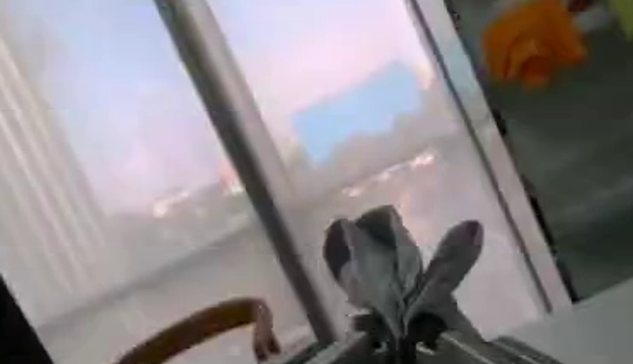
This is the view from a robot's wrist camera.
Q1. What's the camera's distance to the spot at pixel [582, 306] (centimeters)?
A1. 62.1 cm

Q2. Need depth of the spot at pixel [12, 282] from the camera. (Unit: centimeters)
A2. 201.6 cm

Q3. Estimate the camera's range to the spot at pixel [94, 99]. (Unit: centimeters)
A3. 189.8 cm

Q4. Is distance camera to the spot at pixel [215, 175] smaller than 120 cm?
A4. no

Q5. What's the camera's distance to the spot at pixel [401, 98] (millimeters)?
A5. 1726 mm

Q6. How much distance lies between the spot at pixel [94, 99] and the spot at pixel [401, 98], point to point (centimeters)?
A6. 100.4 cm

